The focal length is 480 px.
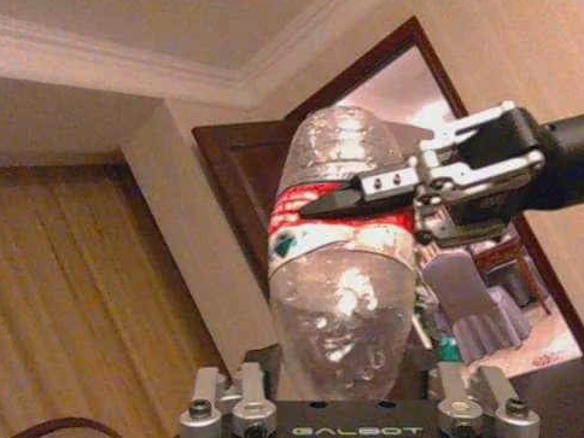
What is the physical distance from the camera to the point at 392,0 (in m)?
2.401

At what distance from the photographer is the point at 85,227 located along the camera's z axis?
8.612ft

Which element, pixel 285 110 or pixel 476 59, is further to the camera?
pixel 285 110

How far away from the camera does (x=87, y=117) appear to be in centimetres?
224.1

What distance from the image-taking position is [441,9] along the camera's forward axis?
2261mm

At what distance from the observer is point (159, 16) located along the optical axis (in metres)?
2.170

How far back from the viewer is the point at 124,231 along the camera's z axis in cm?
279.8

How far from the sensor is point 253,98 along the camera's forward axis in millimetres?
2936

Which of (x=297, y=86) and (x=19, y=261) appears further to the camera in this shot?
(x=297, y=86)

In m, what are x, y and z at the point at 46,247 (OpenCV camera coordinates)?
(-1.217, 0.147, 2.410)

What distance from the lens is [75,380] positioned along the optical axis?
2.165 m

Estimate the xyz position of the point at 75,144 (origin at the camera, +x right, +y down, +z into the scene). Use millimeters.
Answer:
(-1071, -368, 2432)

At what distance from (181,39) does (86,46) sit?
1.528 ft

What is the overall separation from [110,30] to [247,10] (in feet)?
2.151

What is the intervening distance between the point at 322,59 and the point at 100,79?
1.181 meters

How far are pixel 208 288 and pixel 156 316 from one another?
479 mm

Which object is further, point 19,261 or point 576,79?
point 19,261
